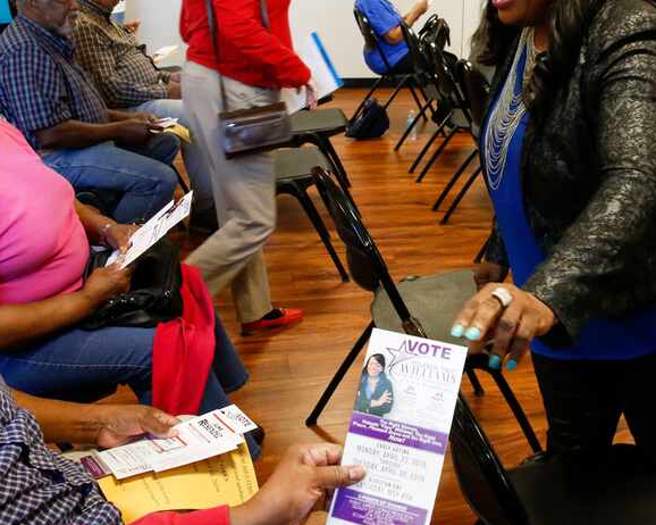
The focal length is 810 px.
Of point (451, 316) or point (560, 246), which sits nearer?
point (560, 246)

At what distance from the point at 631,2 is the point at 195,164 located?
10.5 feet

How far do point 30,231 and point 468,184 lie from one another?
300cm

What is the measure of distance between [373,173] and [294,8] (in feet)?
11.4

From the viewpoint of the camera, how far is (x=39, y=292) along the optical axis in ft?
5.98

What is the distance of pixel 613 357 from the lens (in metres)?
1.47

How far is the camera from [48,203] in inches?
72.1

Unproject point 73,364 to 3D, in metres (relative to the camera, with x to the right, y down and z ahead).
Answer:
(-0.57, 0.23, 1.79)

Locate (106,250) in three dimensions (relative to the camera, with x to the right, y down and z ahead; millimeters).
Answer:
(-601, -32, 2163)

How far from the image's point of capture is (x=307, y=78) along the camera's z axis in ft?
9.36

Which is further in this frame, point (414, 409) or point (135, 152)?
point (135, 152)

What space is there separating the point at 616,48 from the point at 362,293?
2.40 meters

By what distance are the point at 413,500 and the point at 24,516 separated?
1.92ft

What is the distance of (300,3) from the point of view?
26.6 feet

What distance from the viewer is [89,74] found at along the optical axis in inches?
151

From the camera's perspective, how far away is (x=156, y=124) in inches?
138

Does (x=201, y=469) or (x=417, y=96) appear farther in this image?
(x=417, y=96)

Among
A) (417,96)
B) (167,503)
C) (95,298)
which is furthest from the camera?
(417,96)

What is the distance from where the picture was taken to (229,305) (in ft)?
11.4

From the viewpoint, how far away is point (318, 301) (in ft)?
11.3

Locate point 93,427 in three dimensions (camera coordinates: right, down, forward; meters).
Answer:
(-0.45, 0.31, 1.53)

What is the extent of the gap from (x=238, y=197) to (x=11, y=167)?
111 centimetres

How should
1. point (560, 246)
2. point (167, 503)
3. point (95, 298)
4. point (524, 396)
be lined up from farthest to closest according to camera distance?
point (524, 396), point (95, 298), point (167, 503), point (560, 246)
